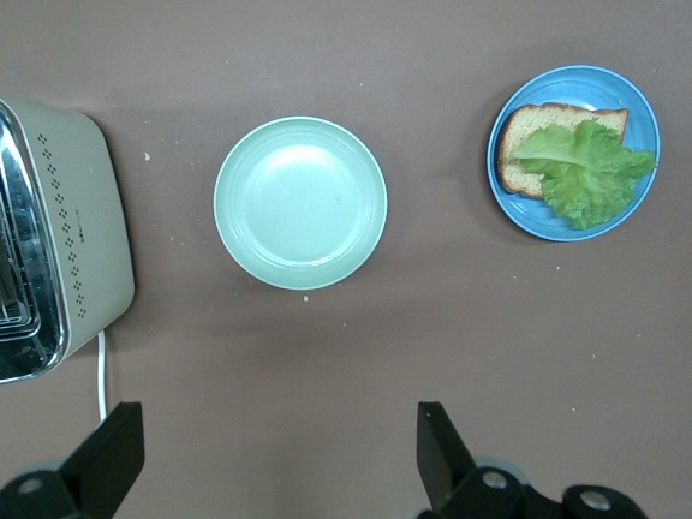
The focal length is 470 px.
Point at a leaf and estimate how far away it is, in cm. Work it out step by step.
Pixel: (591, 173)
Edge pixels: (547, 127), (626, 206)
Size in pixels = √((626 − 547)² + (206 − 127)²) = 112 px
True size ≈ 12.8 cm
Depth = focal length × true size ÷ size in pixels = 470 × 12.8 ÷ 112 = 53.7 cm
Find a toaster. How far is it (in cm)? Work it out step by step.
Pixel: (23, 201)
Edge pixels: (28, 101), (28, 377)
Size in pixels = 377 − 101 = 276 px
True size ≈ 24.0 cm
Depth = focal length × true size ÷ size in pixels = 470 × 24.0 ÷ 276 = 40.9 cm
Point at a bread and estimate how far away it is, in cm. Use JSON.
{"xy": [530, 117], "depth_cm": 52.3}
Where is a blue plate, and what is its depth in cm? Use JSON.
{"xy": [589, 87], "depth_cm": 53.4}
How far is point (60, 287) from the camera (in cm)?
39.4
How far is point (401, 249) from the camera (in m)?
0.567
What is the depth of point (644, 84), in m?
0.540
